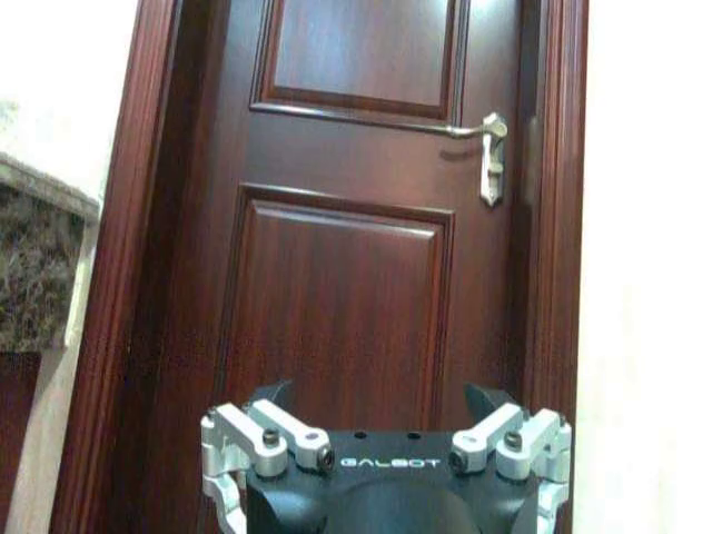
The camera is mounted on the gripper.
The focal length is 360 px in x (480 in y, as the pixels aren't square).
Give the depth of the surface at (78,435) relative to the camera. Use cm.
Approx. 58.8 centimeters
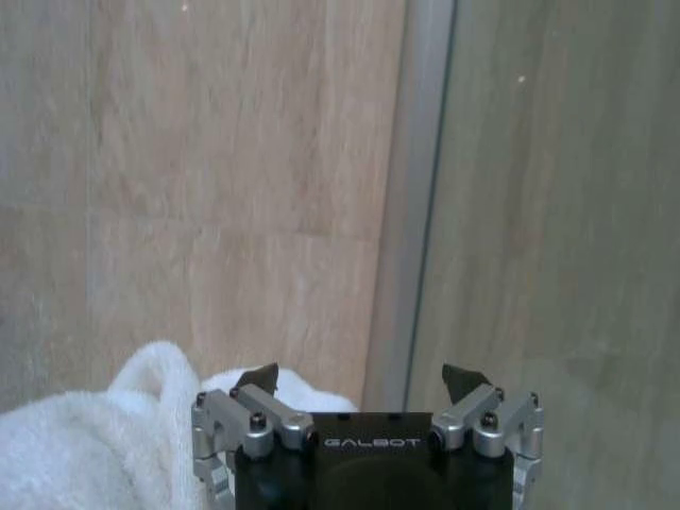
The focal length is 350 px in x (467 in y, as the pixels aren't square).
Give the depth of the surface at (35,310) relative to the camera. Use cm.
Approx. 26.4 centimeters
